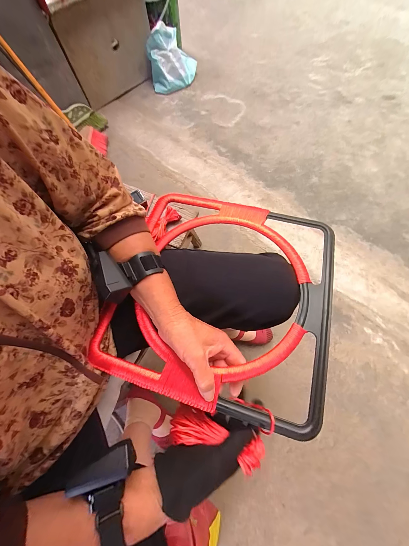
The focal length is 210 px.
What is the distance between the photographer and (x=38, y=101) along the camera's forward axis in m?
0.219

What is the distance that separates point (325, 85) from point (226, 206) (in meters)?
1.412

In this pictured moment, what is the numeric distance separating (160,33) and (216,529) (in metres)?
2.270

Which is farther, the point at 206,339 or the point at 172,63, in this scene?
the point at 172,63

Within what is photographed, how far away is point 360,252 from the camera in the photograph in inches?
37.36

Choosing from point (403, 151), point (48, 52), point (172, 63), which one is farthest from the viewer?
point (172, 63)

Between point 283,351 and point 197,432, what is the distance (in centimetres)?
16.1

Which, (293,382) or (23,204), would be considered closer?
(23,204)

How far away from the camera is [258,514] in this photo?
597 mm

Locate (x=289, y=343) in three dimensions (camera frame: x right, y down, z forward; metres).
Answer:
(0.115, 0.095, 0.280)

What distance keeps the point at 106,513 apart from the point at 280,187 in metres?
1.272

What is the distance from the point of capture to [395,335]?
2.487ft

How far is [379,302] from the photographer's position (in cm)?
81.6

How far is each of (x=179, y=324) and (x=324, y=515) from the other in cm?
81.2

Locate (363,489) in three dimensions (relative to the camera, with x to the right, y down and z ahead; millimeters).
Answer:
(474, 643, 621)

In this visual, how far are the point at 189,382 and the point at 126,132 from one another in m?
1.528

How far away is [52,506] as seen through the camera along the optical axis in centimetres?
23.0

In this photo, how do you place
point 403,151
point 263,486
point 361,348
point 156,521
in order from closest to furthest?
1. point 156,521
2. point 263,486
3. point 361,348
4. point 403,151

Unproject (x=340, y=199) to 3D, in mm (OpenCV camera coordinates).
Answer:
(673, -363, 1029)

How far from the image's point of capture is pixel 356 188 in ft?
3.354

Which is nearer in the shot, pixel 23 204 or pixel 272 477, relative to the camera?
pixel 23 204

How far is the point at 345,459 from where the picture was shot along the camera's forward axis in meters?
0.638

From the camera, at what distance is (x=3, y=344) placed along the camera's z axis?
0.182 meters
